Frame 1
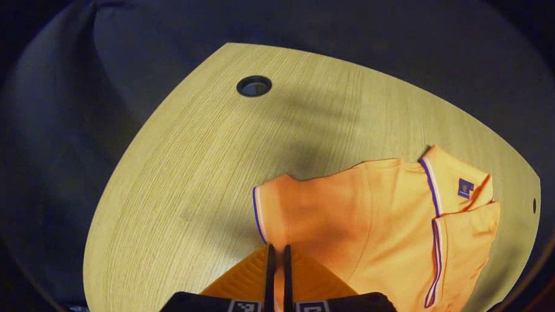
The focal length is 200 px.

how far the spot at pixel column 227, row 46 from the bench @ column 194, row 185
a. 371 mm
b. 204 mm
a. 371 mm
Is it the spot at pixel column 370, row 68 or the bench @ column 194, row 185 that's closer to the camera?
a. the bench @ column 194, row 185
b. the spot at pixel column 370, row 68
a. the bench @ column 194, row 185
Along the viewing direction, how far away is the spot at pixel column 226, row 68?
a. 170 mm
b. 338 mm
b. 338 mm
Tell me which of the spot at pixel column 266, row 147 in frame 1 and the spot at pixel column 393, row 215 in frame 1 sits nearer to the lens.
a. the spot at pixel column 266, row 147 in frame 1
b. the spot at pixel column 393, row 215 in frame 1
b. the spot at pixel column 393, row 215 in frame 1
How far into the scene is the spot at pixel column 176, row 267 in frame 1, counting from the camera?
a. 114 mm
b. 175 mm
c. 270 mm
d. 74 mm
b. 175 mm
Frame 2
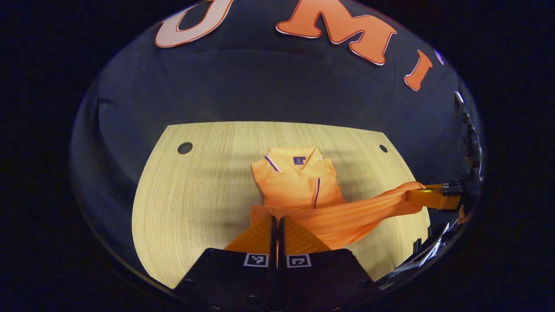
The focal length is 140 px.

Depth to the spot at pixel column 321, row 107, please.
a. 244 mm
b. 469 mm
b. 469 mm
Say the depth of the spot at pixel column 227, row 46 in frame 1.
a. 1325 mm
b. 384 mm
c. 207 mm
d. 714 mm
b. 384 mm
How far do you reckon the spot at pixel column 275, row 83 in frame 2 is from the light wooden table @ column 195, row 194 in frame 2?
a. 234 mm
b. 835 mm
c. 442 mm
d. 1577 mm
c. 442 mm
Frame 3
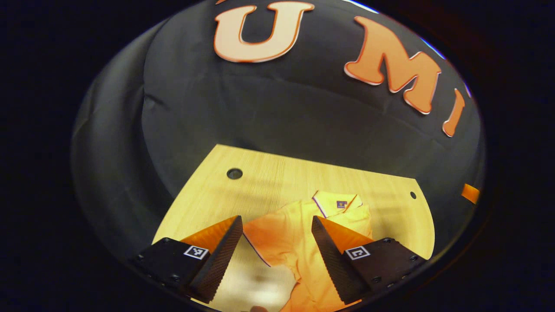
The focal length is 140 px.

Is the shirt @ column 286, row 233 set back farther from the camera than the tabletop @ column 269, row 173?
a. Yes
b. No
b. No
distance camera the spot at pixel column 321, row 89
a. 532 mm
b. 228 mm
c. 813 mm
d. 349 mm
d. 349 mm
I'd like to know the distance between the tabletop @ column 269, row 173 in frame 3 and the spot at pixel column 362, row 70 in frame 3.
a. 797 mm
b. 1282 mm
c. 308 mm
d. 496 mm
d. 496 mm
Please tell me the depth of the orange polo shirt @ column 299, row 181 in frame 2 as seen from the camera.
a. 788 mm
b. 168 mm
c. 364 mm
c. 364 mm
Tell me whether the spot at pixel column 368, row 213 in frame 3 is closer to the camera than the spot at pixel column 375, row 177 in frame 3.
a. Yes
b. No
a. Yes
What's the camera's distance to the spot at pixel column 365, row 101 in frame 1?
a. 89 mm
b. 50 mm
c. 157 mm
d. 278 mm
d. 278 mm
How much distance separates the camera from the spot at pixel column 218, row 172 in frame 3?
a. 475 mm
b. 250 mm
a. 475 mm
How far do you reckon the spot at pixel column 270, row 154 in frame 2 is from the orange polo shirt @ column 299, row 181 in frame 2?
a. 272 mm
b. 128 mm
b. 128 mm
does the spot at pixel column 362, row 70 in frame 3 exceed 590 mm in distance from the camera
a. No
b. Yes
a. No
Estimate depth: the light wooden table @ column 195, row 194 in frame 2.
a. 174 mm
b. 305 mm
b. 305 mm
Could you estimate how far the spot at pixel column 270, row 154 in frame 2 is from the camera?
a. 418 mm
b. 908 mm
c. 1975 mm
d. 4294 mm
a. 418 mm
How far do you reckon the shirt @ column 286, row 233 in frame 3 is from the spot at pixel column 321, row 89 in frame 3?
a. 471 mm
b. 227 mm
a. 471 mm
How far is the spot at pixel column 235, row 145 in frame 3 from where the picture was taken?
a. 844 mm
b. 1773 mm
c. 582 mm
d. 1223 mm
c. 582 mm
